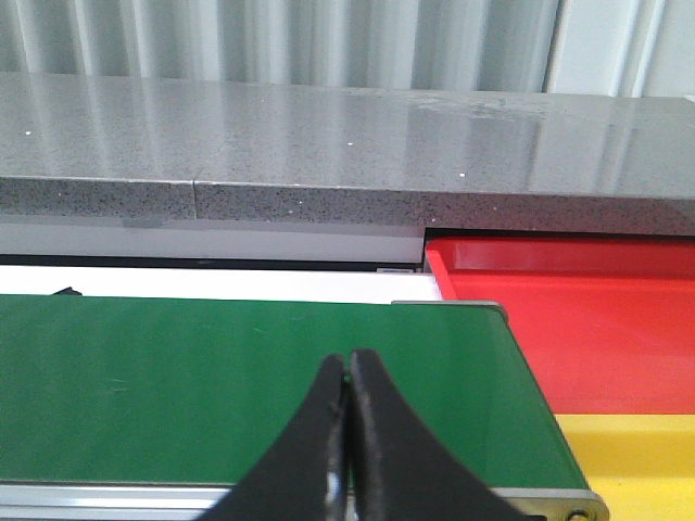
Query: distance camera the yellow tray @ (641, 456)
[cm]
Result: 31.6 cm.
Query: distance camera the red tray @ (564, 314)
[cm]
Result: 48.0 cm.
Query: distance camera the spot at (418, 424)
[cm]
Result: 8.3 cm.
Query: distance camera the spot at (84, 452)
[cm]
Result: 23.9 cm.
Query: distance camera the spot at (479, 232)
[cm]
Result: 53.4 cm.
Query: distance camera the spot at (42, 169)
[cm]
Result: 51.6 cm.
